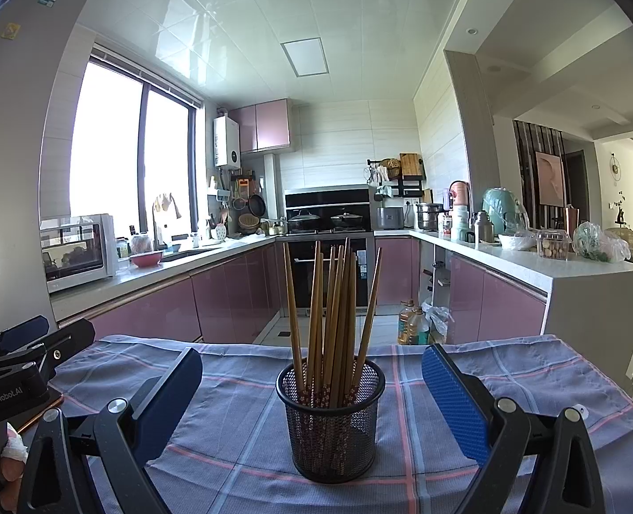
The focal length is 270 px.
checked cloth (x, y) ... [530, 388]
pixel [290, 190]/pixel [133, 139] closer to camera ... Pixel [133, 139].
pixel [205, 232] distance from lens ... 7.7 ft.
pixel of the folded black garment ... Not found.
